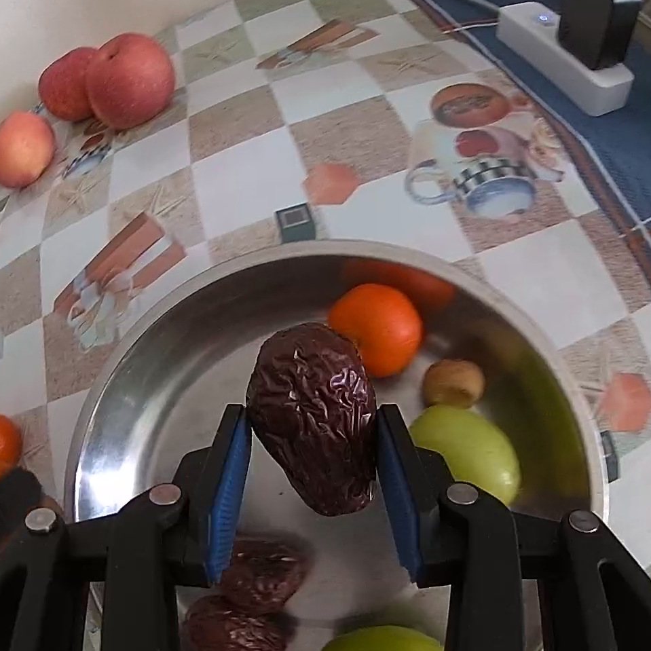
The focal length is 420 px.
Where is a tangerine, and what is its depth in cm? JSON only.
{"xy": [379, 319], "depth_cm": 16.6}
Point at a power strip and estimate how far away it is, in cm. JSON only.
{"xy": [526, 28], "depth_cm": 23.3}
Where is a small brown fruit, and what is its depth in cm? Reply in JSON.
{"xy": [451, 381], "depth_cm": 16.3}
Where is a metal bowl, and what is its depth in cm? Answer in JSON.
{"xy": [157, 402], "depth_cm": 20.2}
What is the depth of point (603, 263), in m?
0.18
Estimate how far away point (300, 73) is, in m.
0.28
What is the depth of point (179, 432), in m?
0.20
